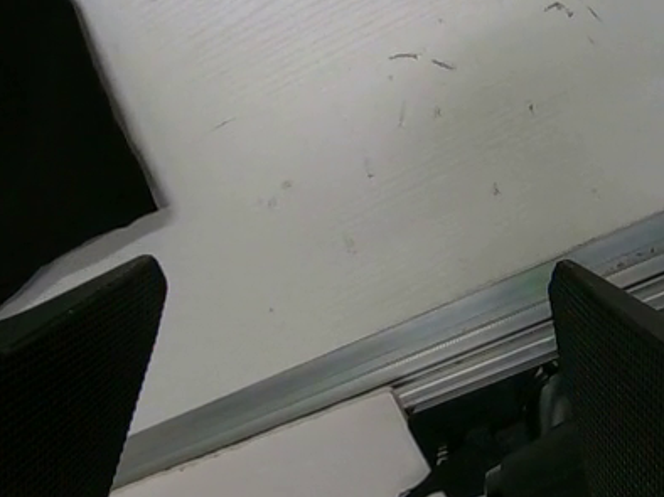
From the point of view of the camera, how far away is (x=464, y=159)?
0.369m

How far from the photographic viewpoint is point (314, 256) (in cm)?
40.6

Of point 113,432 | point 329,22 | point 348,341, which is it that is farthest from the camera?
point 348,341

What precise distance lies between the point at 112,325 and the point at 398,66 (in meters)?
0.271

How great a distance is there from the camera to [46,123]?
0.394 m

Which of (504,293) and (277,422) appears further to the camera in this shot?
(277,422)

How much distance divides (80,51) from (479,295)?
0.903 feet

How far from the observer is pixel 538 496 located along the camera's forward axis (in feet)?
0.913

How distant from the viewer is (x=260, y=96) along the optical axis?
0.381 m

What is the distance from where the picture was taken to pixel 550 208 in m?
0.368

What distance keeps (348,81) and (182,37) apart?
9.9cm

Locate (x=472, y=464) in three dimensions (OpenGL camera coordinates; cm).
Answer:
(9.0, -13.6, -42.2)

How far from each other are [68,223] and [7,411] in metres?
0.340

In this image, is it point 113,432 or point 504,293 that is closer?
point 113,432

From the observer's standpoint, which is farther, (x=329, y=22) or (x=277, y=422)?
(x=277, y=422)

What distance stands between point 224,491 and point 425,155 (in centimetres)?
26.7

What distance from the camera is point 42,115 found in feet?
1.286

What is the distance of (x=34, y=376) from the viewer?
100 millimetres

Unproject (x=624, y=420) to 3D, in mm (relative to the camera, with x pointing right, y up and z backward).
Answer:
(47, -27, -103)

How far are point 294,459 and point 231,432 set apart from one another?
0.046m

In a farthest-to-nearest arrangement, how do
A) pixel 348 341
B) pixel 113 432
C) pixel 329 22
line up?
pixel 348 341
pixel 329 22
pixel 113 432

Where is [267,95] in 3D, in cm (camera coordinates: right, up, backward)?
(-3.7, 8.9, -38.0)

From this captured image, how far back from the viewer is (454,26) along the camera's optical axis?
1.137 feet
